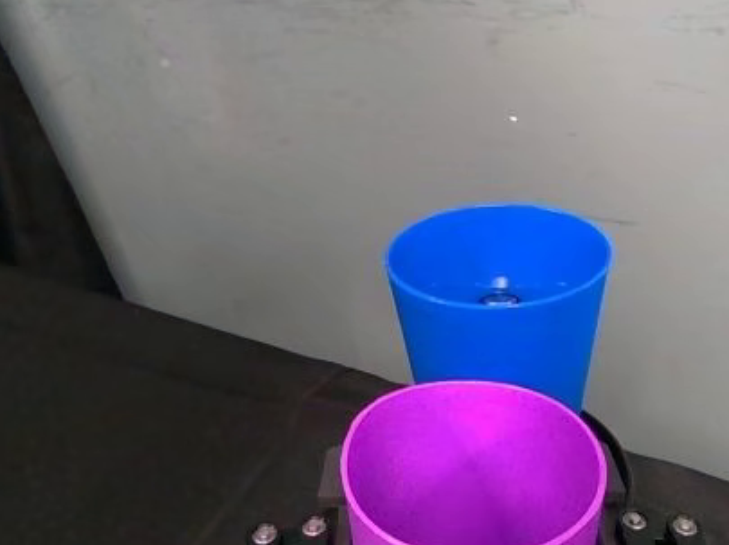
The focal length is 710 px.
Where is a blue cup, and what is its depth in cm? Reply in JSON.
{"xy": [503, 308], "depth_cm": 17.9}
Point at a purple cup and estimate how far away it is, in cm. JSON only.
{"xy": [472, 479], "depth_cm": 15.6}
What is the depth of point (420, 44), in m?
0.628
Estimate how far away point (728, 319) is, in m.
0.634
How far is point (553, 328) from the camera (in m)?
0.185
